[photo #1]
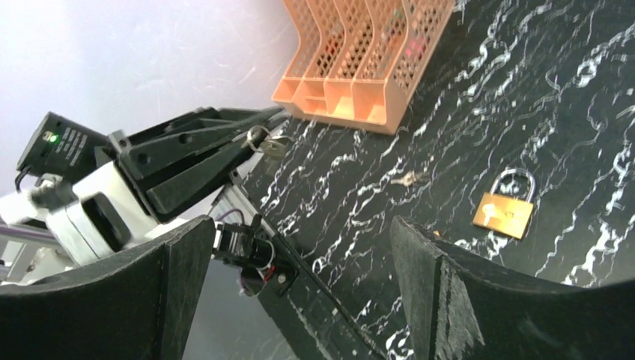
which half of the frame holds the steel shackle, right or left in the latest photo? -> right
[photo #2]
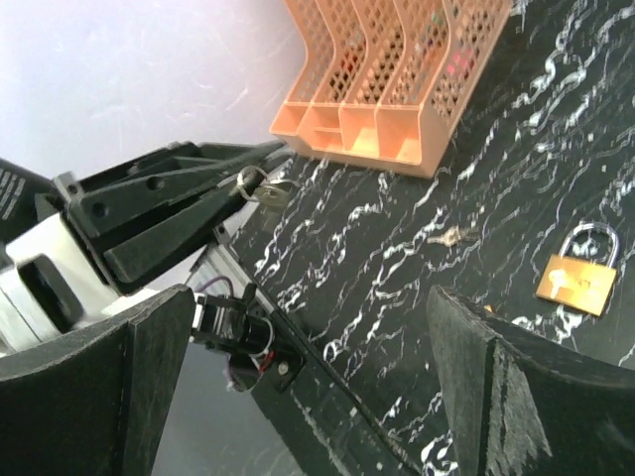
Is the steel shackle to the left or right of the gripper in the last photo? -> right
